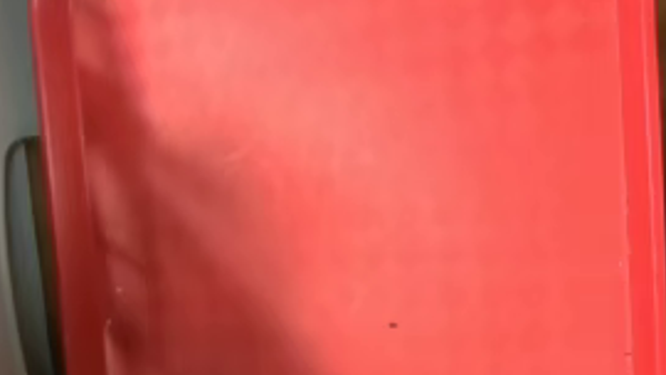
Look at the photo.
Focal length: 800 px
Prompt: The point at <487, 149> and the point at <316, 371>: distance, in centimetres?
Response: 12.9 centimetres.

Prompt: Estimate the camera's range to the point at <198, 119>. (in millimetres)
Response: 393 millimetres.

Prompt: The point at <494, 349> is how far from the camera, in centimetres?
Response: 32.3 centimetres.

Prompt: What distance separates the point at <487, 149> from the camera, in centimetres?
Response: 32.3 centimetres.

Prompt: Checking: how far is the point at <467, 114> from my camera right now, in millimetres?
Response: 327 millimetres.

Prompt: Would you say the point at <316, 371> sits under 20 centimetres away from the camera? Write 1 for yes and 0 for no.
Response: 0

